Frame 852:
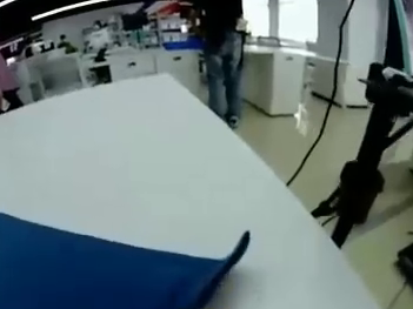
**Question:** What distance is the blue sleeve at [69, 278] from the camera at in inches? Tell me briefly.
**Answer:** Roughly 6 inches from the viewpoint.

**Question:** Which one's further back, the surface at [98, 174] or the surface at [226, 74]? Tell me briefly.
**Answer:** It would be the surface at [226, 74].

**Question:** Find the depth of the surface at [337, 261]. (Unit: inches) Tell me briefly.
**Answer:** Maybe 7 inches.

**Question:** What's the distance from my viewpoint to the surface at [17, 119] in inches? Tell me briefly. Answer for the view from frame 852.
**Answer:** It's 22 inches away.

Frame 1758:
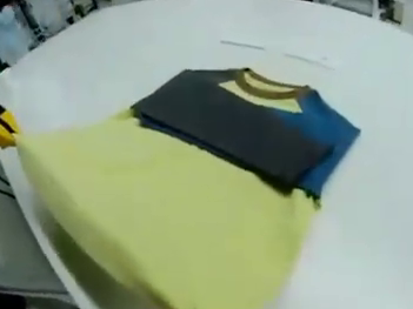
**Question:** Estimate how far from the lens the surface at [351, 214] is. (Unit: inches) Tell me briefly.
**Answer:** Around 9 inches.

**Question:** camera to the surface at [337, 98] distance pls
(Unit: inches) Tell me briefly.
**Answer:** That's 15 inches.

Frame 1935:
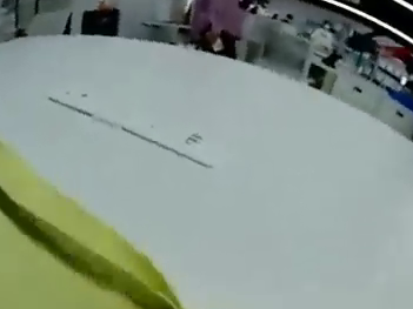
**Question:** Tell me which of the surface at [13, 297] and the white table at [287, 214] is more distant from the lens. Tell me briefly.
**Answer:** The white table at [287, 214] is more distant.

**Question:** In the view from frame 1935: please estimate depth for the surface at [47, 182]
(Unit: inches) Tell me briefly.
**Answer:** The surface at [47, 182] sits about 7 inches away.

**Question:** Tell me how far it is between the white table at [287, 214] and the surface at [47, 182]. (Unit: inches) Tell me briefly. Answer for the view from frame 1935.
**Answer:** Looks like 8 inches.

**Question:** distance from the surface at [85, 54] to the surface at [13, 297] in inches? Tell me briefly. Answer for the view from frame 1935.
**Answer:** Estimated: 27 inches.

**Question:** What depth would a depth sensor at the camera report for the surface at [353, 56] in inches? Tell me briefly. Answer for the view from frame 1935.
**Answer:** The surface at [353, 56] sits about 180 inches away.

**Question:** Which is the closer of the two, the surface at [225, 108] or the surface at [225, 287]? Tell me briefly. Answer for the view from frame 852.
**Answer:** the surface at [225, 287]

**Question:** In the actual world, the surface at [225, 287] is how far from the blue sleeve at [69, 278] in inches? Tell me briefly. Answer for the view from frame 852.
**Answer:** ~5 inches

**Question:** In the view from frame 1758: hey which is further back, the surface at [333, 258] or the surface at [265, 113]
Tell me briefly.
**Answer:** The surface at [265, 113] is deeper.

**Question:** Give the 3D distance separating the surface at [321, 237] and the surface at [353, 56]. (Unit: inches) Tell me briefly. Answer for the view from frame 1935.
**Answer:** The distance is about 232 inches.

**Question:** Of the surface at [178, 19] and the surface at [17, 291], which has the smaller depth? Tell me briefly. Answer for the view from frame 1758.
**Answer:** The surface at [17, 291] is nearer.

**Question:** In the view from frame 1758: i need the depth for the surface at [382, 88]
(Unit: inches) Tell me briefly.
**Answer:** I'd estimate 15 inches.

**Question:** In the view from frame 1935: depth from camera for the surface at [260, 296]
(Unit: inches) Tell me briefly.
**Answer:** Estimated at 5 inches.

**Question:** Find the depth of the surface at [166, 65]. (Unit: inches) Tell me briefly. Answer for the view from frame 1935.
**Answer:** The camera is 23 inches from the surface at [166, 65].

